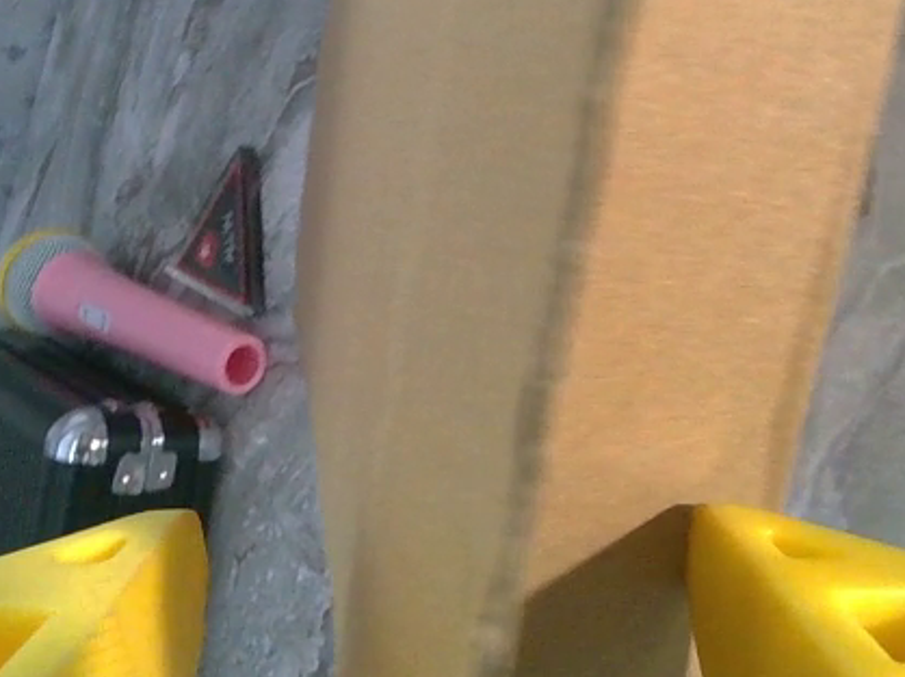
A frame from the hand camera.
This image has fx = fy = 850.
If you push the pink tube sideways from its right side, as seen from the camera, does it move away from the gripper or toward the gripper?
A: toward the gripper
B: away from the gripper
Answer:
B
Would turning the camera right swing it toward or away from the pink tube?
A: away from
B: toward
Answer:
A
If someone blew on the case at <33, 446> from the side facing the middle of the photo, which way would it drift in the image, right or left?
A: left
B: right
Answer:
A
